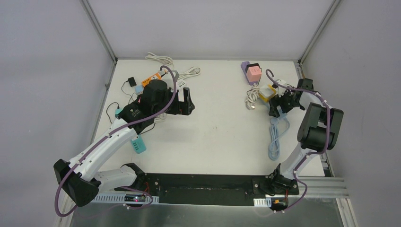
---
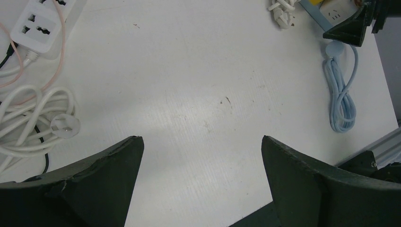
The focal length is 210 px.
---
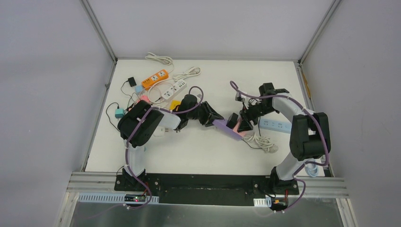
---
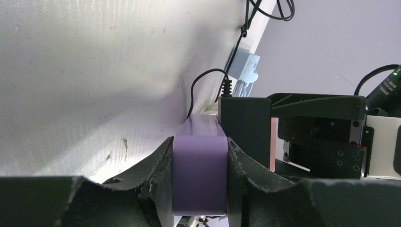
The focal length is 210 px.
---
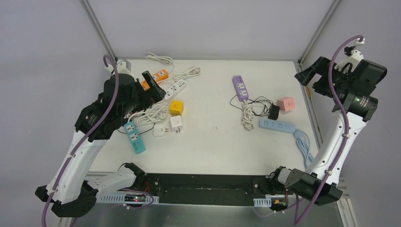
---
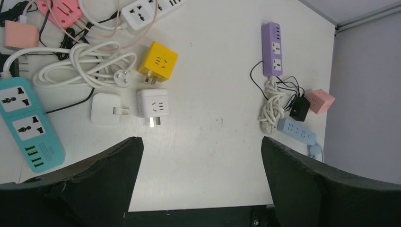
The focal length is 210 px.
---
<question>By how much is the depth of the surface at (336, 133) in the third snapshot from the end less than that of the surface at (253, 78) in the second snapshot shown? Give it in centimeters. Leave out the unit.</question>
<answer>21.6</answer>
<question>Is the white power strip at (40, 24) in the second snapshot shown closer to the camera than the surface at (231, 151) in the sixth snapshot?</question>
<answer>Yes.</answer>
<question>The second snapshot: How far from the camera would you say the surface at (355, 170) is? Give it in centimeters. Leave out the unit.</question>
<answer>47.8</answer>
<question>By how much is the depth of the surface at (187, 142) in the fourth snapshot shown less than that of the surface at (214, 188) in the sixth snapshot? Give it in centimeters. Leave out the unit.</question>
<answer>38.1</answer>
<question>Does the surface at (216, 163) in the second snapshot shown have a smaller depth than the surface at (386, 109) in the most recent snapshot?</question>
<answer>Yes.</answer>
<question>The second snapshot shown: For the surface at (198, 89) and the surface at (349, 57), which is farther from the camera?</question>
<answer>surface at (349, 57)</answer>
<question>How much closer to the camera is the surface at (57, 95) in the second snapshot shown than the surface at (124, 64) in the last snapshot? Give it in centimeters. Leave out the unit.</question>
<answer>10.6</answer>
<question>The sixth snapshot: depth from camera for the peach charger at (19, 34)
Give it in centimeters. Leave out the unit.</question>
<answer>32.9</answer>
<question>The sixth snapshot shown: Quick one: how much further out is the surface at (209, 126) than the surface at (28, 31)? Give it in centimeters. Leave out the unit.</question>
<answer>18.3</answer>
